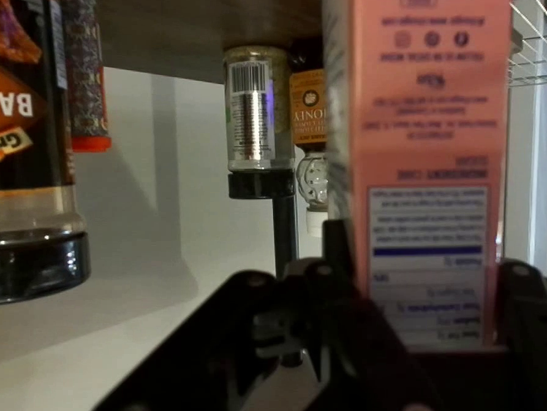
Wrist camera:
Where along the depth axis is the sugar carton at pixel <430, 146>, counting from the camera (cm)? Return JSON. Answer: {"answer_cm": 10.9}
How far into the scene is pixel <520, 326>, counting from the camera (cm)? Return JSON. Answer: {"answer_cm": 9.1}
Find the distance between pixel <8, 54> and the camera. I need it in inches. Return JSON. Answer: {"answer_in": 6.7}
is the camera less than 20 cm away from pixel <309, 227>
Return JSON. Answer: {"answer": false}
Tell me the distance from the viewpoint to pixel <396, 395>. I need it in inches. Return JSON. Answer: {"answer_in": 2.8}
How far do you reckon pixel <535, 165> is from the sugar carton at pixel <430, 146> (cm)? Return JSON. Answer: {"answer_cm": 245.7}
